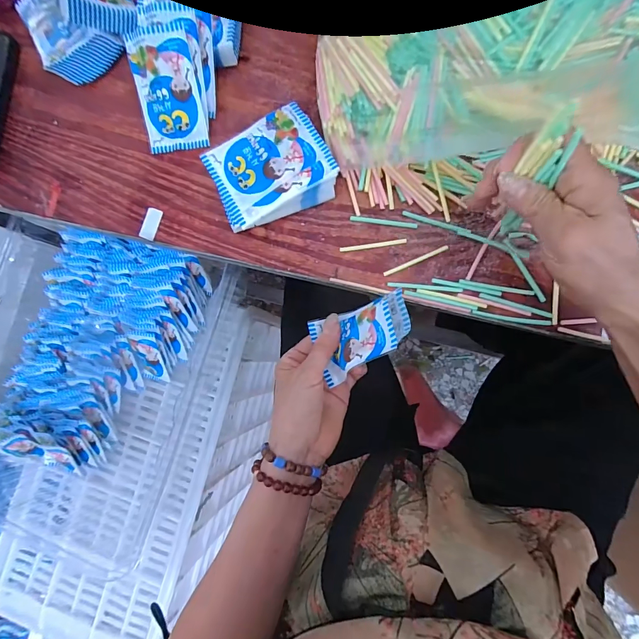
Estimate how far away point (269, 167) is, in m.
0.335
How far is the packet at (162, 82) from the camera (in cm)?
36.4
